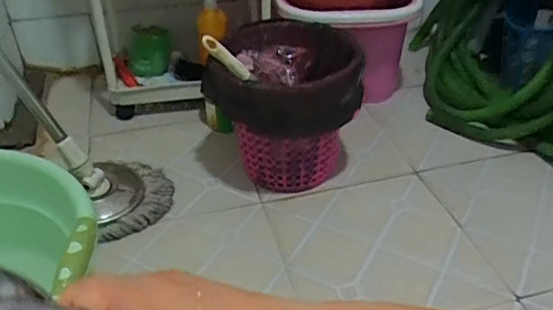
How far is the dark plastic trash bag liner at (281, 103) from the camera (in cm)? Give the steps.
Edges: (201, 78), (362, 78)
Real size ≈ 27.3 cm
Size in the image = 362 - 201 = 161 px
Focal length ≈ 510 px
Depth = focal length * real size / size in the image = 510 * 27.3 / 161 = 86.5 cm
